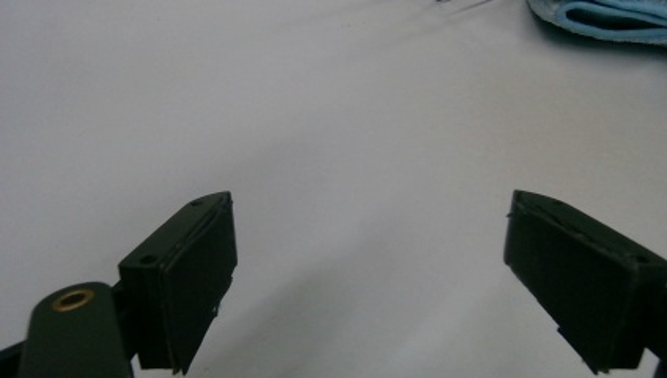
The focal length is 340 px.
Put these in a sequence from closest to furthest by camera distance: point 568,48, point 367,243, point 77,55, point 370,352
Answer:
point 370,352 < point 367,243 < point 77,55 < point 568,48

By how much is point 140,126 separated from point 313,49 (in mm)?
132

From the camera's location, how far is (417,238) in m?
0.163

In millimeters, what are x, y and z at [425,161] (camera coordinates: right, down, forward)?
(52, -16, 195)

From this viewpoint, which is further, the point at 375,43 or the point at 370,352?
the point at 375,43

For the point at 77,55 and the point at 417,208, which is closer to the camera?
the point at 417,208

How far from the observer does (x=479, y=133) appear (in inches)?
8.44

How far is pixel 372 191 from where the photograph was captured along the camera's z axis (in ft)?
0.583

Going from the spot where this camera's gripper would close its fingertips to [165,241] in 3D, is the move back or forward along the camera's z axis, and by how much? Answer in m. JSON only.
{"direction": "back", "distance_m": 0.043}

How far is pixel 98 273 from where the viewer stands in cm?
13.8

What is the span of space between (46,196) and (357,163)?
15.1 centimetres

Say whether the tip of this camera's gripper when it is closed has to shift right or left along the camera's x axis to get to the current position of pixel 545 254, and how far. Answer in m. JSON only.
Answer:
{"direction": "right", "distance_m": 0.041}

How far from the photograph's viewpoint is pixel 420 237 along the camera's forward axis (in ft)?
0.537

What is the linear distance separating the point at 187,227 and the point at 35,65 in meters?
0.225

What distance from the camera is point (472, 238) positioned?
0.166 metres

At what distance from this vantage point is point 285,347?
0.420 ft

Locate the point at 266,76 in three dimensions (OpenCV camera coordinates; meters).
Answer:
(-0.045, -0.076, 0.228)

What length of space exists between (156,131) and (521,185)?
0.675ft

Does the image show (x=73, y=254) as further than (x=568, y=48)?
No

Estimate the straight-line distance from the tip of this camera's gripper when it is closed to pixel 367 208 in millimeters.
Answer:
57

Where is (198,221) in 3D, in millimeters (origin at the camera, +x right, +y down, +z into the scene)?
(-31, 7, 78)

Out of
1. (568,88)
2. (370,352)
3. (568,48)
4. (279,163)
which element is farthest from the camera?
(568,48)

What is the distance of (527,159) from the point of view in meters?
0.203

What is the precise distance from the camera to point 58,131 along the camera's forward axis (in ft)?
0.596

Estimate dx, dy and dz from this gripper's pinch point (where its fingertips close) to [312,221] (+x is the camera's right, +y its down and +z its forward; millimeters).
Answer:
(-20, 8, 50)

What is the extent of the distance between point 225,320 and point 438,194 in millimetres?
119
